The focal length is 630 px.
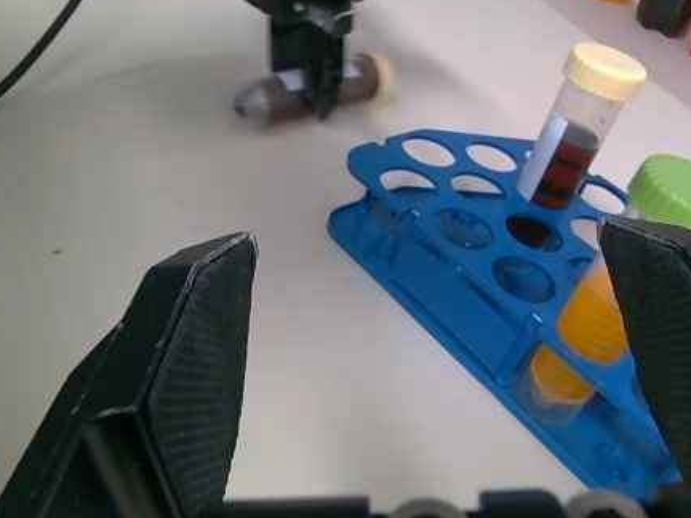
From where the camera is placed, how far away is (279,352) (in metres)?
0.254

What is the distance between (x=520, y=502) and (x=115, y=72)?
374mm

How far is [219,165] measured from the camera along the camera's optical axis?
13.09 inches

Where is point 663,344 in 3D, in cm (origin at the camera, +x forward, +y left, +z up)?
(8.1, -4.2, -1.1)

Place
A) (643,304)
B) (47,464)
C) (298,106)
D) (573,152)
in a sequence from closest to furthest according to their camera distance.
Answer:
(47,464) → (643,304) → (573,152) → (298,106)

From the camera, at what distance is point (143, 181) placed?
30.9cm

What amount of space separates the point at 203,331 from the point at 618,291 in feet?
0.209

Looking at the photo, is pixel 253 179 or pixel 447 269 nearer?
pixel 447 269

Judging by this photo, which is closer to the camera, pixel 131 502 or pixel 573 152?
pixel 131 502

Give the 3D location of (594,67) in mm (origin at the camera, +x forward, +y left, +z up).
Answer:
(253, -103, 79)

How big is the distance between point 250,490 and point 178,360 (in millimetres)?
154

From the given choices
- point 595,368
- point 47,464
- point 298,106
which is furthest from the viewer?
point 298,106

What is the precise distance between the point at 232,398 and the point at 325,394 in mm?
159

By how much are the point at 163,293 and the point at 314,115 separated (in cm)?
32.5

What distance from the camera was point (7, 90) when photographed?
0.335 m

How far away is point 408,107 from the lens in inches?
16.72

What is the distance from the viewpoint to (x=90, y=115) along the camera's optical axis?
1.104ft

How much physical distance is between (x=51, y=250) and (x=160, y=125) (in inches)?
4.20

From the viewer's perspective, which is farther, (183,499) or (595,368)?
(595,368)

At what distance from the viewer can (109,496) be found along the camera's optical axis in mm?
64

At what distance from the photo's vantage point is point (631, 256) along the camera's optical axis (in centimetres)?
9.2

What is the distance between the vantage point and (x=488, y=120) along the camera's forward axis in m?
0.439

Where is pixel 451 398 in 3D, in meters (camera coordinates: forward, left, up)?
(0.258, -0.044, -0.057)
